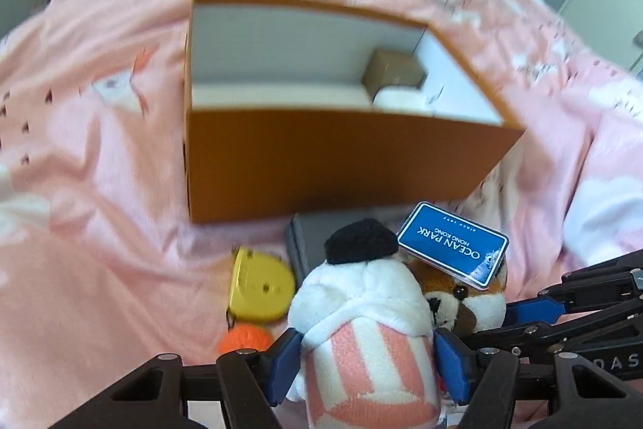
max dimension of the blue card (centimetres): 6
camera-to-pink bedspread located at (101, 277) distance (centimetres): 21
